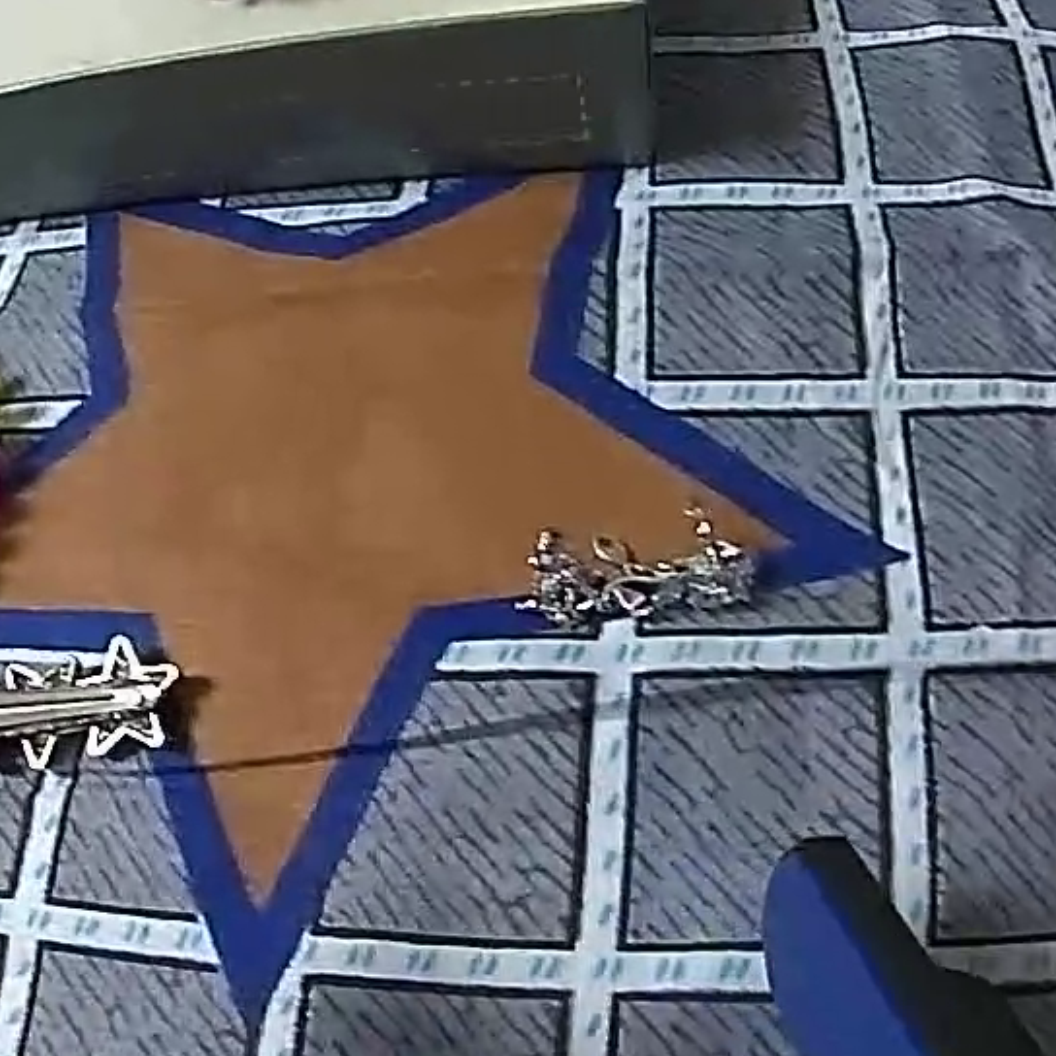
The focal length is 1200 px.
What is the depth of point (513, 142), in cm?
20.1
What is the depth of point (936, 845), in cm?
13.7
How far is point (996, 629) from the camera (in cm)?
14.7
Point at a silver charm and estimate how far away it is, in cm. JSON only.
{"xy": [600, 581], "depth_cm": 16.5}
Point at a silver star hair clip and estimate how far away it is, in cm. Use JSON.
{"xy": [105, 695], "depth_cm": 17.1}
